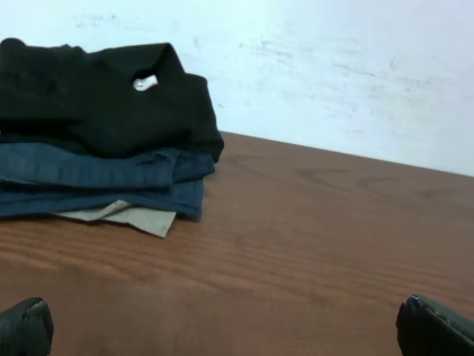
Tell me the distance between the camera and the dark blue garment at (77, 175). (in centimeters)
Answer: Depth: 32.6 centimeters.
What's the horizontal offset of the dark blue garment at (77, 175) from the tool tip in this view (centimeters)?
Answer: Best guess: 13.3 centimeters to the left.
